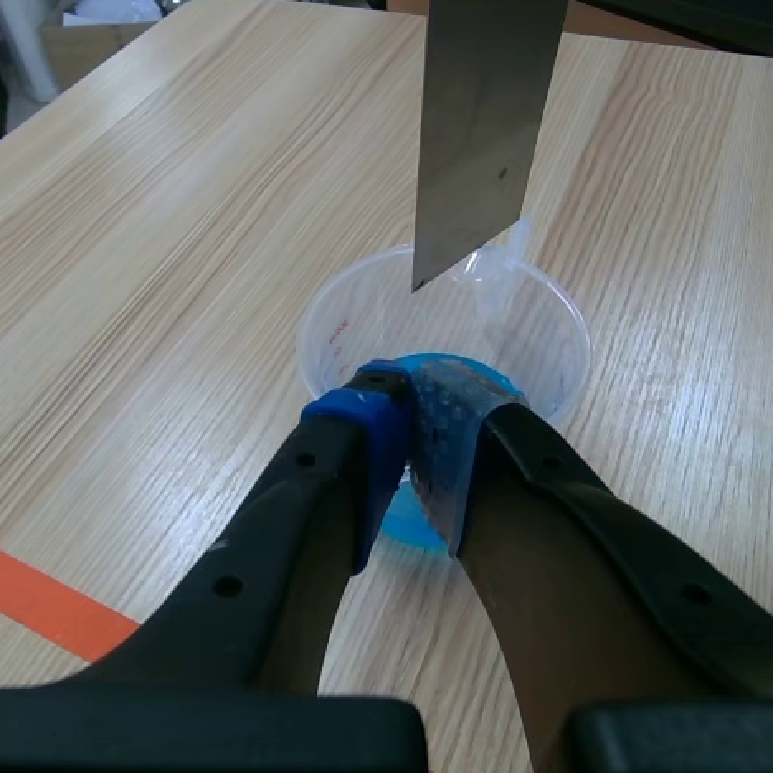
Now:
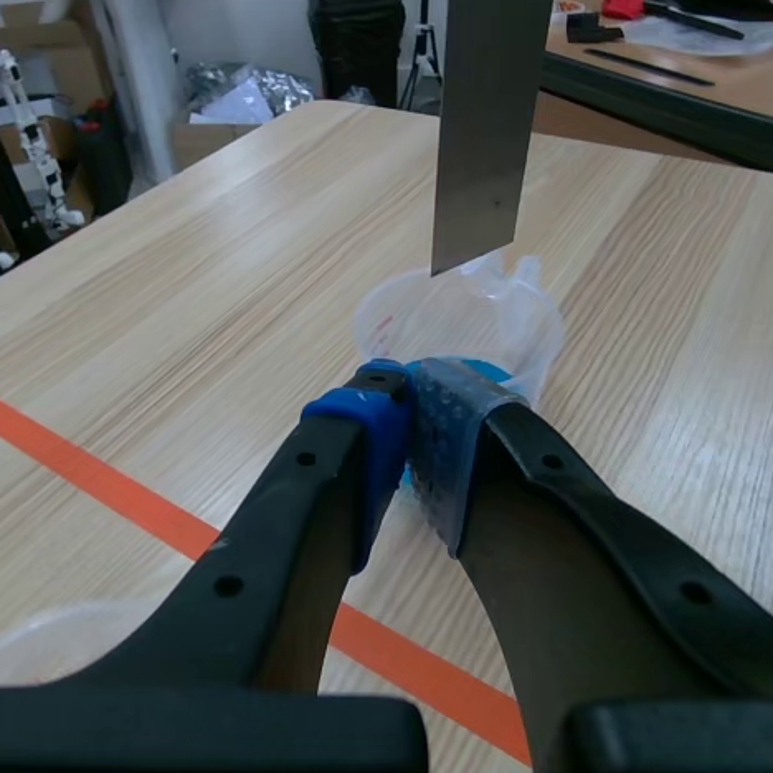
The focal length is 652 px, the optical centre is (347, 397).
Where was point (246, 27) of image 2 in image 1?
out of view
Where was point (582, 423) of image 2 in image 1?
[591, 416]
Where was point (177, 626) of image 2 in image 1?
on the gripper
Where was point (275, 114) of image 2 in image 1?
[163, 10]
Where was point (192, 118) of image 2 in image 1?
[66, 19]
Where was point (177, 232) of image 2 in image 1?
[51, 190]
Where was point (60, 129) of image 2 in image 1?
out of view
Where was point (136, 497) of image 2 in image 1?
[35, 592]
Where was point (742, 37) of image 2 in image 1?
out of view
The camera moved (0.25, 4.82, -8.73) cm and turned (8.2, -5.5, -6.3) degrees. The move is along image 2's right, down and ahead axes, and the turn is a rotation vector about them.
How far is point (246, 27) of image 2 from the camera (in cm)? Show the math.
In image 1: out of view, so can't triangulate
Depth ≈ 237.5 cm
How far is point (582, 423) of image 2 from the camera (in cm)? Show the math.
In image 1: (591, 416)
Lens distortion: small
Without the rotation = (591, 416) rotated by (-8.2, 5.5, 6.3) degrees = (661, 545)
Parallax in y = 545 − 423 = 122 px
Pixels from centre = 545 − 397 = 148 px
Depth = (focal length × move down − pixels from centre × move ahead) ÷ parallax = (652 × 4.82 − 148 × (-8.73)) ÷ 122 = (3142.64 − (-1292.04)) ÷ 122 = 4434.68 ÷ 122 = 36.3 cm
